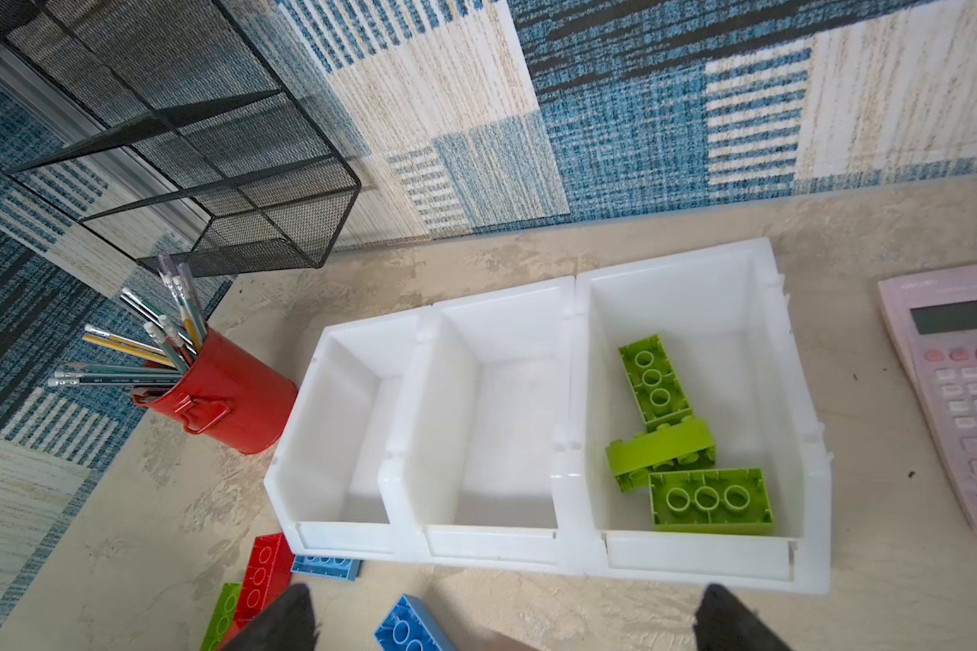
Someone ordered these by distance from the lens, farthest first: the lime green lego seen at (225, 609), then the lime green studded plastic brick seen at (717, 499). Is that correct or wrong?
correct
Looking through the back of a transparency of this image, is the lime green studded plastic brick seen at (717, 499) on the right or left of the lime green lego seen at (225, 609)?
left
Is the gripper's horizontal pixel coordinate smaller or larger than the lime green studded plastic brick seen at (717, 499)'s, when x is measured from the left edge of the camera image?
smaller
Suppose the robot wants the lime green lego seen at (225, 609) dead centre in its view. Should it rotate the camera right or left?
left
